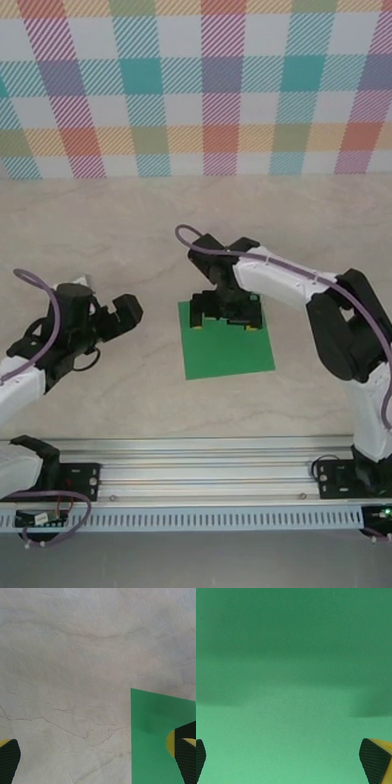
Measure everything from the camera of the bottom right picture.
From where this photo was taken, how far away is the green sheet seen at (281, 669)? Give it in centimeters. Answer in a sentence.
The green sheet seen at (281, 669) is at a depth of 9.7 centimeters.

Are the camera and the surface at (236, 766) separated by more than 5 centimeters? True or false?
true

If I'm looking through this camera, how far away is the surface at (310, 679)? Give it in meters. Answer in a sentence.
In this image, the depth of the surface at (310, 679) is roughly 0.100 meters.

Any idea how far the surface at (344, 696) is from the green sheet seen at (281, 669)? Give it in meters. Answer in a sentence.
Measured in 3D, the distance from the surface at (344, 696) to the green sheet seen at (281, 669) is 0.044 meters.

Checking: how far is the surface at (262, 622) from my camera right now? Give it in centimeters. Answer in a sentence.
Seen from the camera, the surface at (262, 622) lies at a depth of 8.6 centimeters.

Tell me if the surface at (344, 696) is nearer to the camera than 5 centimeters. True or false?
false

